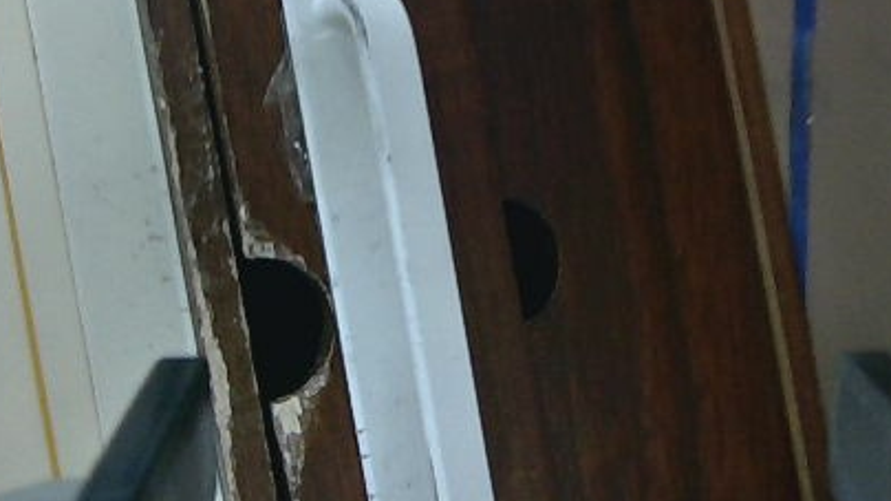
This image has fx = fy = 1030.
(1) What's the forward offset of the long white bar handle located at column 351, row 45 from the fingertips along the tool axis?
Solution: 5.0 inches.
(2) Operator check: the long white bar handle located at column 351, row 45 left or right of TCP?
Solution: Left.
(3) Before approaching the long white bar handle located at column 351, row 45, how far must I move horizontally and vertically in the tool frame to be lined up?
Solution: 1.6 inches to the left, then 1.2 inches up.
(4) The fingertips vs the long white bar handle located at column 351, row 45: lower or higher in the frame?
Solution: Lower.
